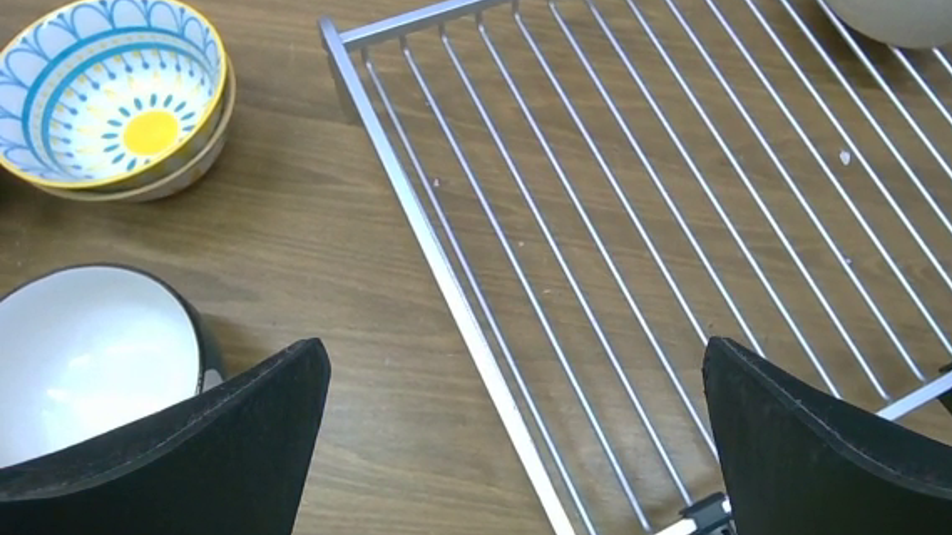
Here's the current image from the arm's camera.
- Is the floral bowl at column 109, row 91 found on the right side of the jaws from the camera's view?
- no
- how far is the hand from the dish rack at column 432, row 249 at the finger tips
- roughly 14.1 cm
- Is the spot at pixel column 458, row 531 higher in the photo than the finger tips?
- no
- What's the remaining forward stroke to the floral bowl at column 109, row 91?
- roughly 24.5 cm
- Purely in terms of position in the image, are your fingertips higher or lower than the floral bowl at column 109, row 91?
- lower
